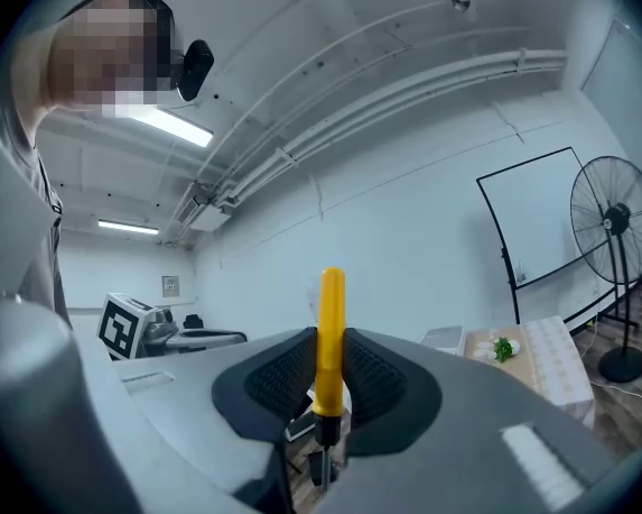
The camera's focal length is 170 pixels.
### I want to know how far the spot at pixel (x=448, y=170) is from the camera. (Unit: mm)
1203 millimetres

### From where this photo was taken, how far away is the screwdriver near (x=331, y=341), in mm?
101 millimetres

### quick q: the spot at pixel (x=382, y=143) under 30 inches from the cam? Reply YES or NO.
NO

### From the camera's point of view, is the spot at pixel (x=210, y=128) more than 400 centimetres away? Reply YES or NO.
NO

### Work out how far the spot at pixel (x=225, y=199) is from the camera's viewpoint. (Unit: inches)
92.7 inches

